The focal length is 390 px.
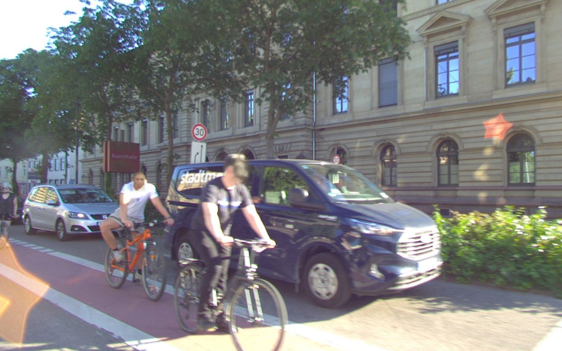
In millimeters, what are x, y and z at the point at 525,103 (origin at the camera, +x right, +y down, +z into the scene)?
(11100, -3187, 17031)

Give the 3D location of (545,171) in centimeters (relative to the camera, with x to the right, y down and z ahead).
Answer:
(1167, -19, 1644)

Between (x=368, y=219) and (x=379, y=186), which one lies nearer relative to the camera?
(x=368, y=219)

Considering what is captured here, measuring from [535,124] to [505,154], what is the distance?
181 centimetres

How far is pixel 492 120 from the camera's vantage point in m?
18.0

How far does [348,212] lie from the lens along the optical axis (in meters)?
4.73

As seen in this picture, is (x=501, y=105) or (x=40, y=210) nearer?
(x=40, y=210)

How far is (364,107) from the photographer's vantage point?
76.7 feet

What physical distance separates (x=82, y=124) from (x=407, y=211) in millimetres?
23019

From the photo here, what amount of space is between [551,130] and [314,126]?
1364 centimetres

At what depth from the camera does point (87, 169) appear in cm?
5253

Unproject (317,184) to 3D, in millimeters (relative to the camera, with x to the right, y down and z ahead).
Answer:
(491, 119, 5134)

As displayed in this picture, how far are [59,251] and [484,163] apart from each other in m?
17.5

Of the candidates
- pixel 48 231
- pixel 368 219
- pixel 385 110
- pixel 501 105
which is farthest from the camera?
pixel 385 110

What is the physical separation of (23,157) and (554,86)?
35.1 m

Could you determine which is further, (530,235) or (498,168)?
(498,168)

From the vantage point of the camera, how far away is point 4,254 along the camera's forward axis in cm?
1006

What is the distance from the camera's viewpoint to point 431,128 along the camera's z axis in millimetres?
20144

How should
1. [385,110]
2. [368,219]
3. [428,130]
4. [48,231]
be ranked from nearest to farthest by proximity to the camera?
[368,219] < [48,231] < [428,130] < [385,110]

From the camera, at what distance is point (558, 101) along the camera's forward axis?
16150 millimetres

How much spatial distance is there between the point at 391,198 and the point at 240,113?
25667 mm

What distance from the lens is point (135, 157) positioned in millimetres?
17652

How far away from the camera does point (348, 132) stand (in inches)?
943
